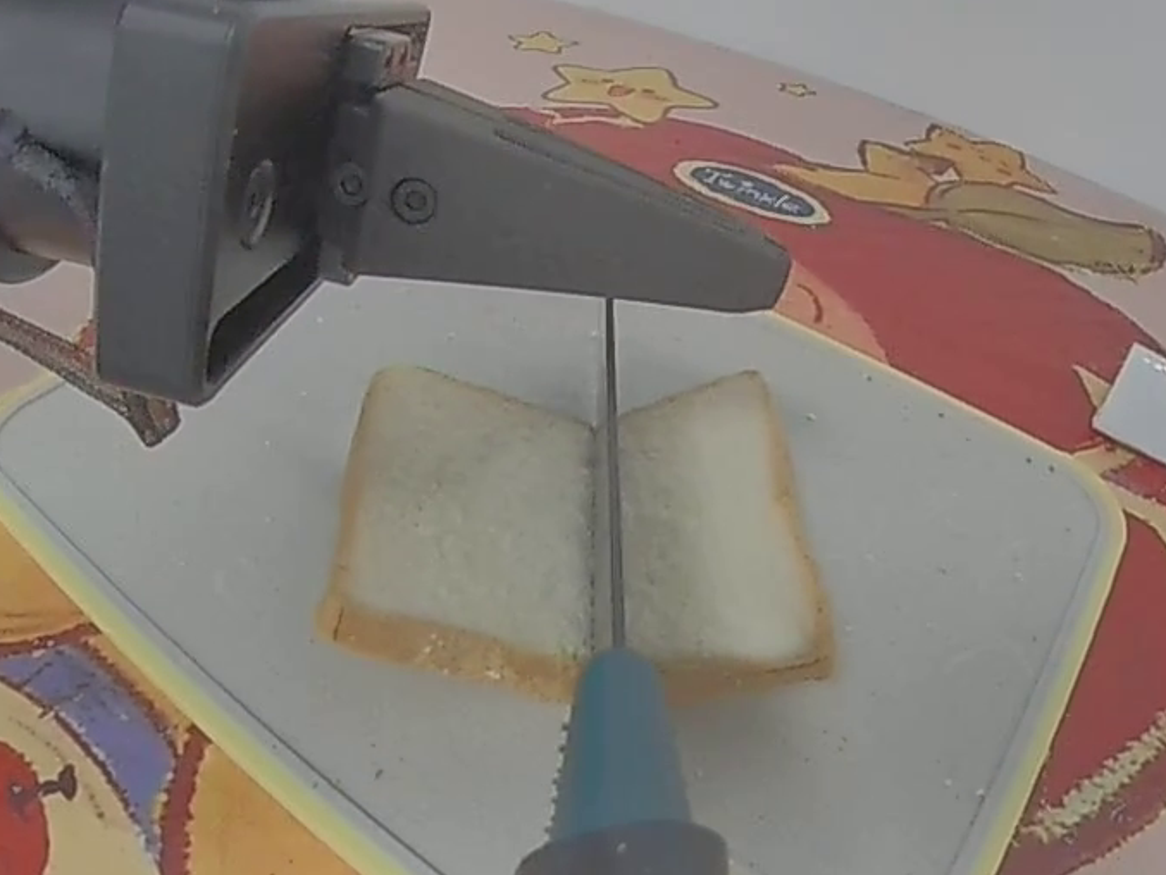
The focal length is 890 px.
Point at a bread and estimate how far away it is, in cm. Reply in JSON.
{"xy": [469, 527], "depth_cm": 18.3}
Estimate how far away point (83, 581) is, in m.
0.18
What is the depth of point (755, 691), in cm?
17.7
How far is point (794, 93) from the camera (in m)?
0.43
